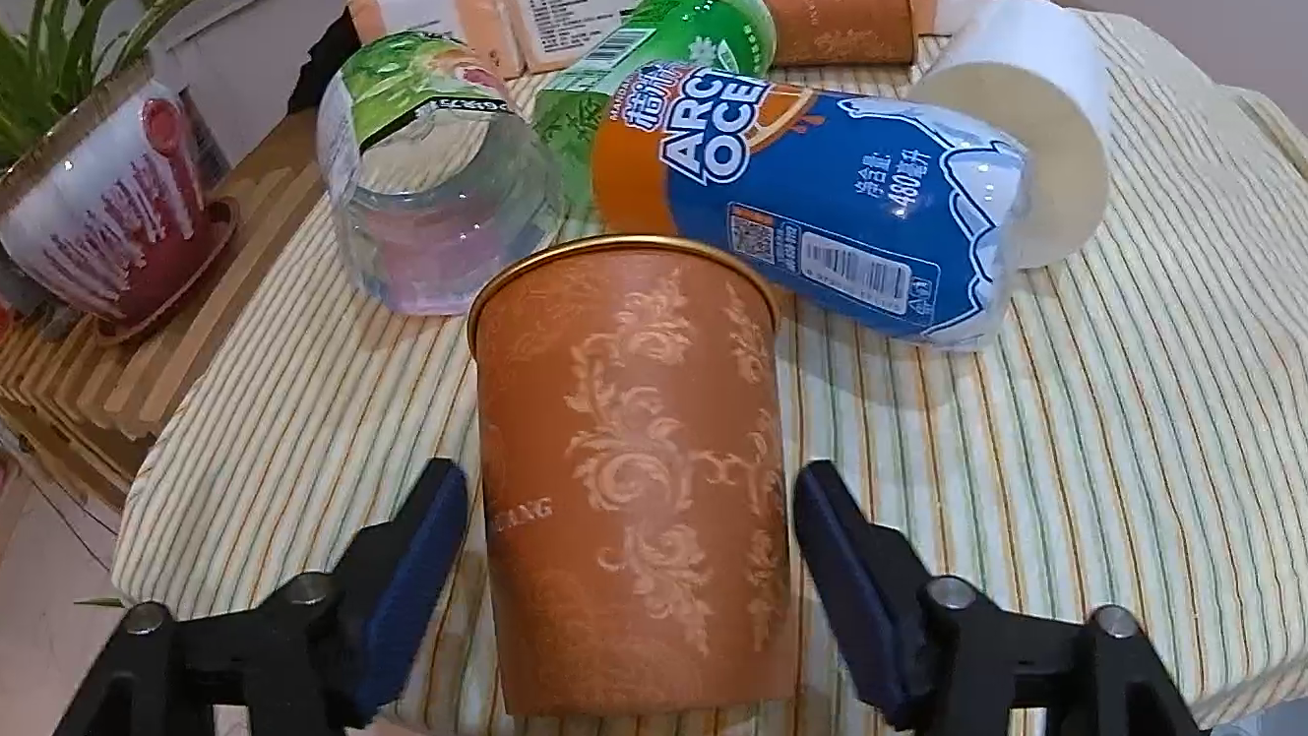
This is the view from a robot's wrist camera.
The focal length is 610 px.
1. Could you tell me the width of the orange paper cup near column 635, row 473?
2 inches
2. For the green bottle and the white cup near column 1029, row 119, whose distance to the camera is larger?
the green bottle
3. Taking depth into account, what's the distance between the white cup near column 1029, row 119 and the green bottle near column 675, row 42?
5 inches
4. Which lies at a shorter distance from the camera: the striped tablecloth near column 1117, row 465 or the orange paper cup near column 635, row 473?
the orange paper cup
